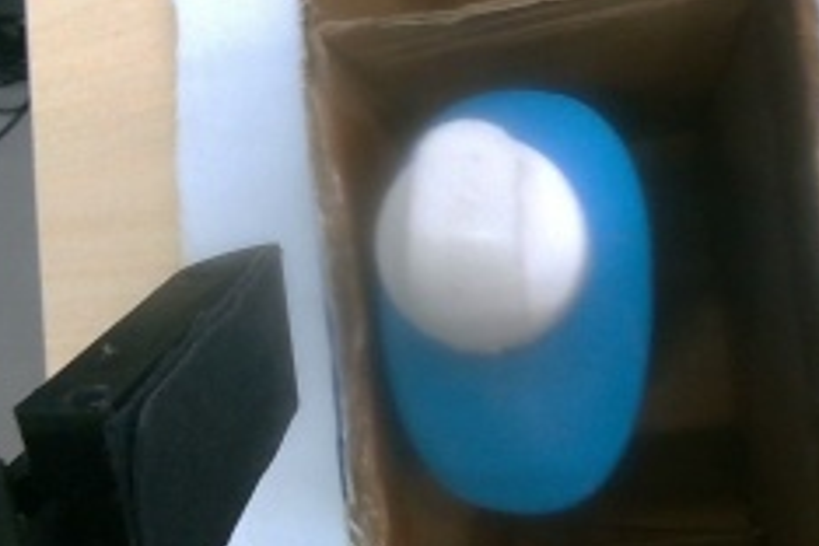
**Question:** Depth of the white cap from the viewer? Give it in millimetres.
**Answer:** That's 107 millimetres.

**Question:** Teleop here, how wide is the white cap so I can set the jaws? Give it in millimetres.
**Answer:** It's about 30 millimetres across.

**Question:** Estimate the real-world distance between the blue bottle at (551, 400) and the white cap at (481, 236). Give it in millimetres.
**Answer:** Best guess: 40 millimetres.

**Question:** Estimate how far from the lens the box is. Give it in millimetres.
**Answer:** Looks like 151 millimetres.

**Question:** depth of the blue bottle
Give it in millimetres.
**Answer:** I'd say 134 millimetres.

